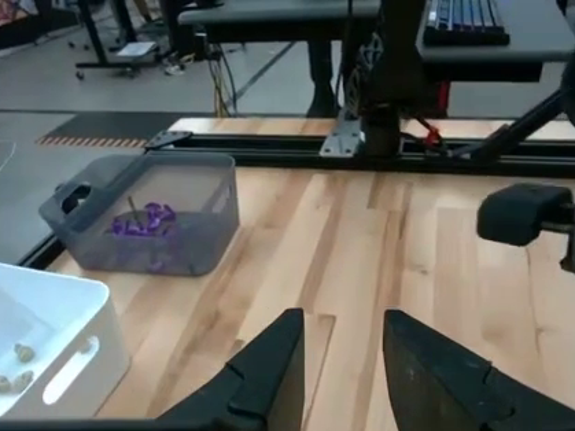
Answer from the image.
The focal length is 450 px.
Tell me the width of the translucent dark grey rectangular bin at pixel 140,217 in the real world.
8.5 inches
